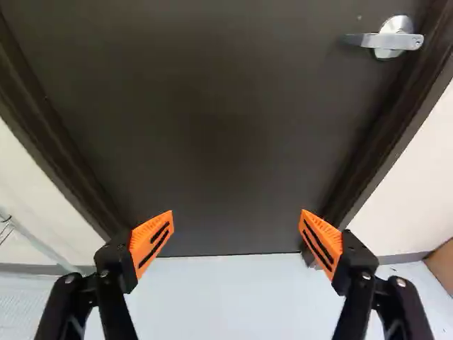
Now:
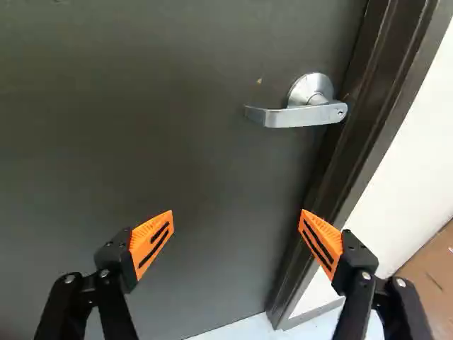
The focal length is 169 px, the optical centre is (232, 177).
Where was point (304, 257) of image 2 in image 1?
[354, 189]
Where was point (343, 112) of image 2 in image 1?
[420, 42]
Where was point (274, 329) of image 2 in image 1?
[308, 266]
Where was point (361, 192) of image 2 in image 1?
[423, 121]
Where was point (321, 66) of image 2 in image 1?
[407, 10]
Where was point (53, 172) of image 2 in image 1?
[210, 74]
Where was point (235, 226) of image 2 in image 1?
[304, 148]
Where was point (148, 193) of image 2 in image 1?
[257, 102]
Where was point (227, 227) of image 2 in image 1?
[298, 147]
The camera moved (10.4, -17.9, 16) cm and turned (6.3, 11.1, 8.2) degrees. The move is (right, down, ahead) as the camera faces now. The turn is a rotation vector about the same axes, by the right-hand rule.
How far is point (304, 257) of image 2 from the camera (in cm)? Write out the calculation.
Same point in image 1: (354, 189)
Lens distortion: small
With the camera's turn undone = (354, 189) rotated by (-6.3, -11.1, -8.2) degrees = (312, 192)
Parallax in y = 192 - 257 = -65 px
Pixels from centre = 192 - 177 = 15 px
Depth = (focal length × move down - pixels from centre × move ahead) / parallax = (169 × (-17.9) - 15 × 16) / (-65) = (-3025.1 - 240) / (-65) = -3265.1 / (-65) = 50.2 cm
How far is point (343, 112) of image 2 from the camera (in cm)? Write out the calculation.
Same point in image 1: (420, 42)
Lens distortion: too large to triangulate
Depth by eye ≈ 23.8 cm
